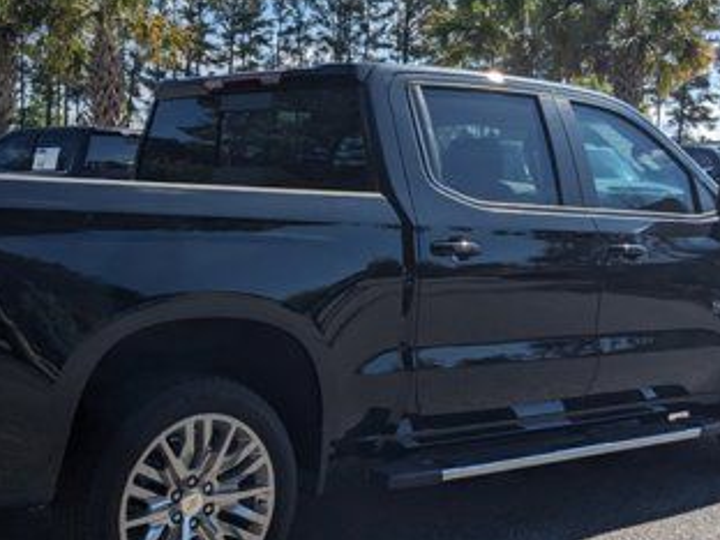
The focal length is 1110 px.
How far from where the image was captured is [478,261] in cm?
442

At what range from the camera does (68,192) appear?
335 cm

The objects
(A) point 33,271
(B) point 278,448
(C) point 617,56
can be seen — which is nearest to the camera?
(A) point 33,271

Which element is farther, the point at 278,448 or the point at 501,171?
the point at 501,171

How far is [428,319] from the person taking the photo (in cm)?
425

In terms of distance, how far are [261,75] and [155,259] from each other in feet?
5.03

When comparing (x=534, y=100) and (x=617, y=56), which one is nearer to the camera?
(x=534, y=100)

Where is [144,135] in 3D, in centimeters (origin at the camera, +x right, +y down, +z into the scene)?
(-106, -67, 544)

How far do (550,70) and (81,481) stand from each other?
79.8 ft

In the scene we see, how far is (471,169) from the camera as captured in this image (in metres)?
4.62

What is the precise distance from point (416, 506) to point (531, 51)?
2192cm

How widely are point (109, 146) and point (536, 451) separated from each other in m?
8.60

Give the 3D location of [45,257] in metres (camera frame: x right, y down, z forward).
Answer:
(-0.95, -0.04, 3.29)

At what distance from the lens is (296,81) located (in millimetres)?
4636

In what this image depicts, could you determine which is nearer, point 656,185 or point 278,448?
point 278,448

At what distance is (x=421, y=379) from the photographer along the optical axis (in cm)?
429

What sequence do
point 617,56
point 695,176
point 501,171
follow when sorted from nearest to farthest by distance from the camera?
point 501,171 → point 695,176 → point 617,56

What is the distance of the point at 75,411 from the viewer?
343 centimetres

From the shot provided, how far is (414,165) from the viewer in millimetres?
4349

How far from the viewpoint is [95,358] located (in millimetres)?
3413

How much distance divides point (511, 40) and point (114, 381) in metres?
23.2

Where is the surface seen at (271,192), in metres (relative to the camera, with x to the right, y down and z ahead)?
(-0.31, -0.27, 3.86)

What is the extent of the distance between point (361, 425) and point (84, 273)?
4.25 feet
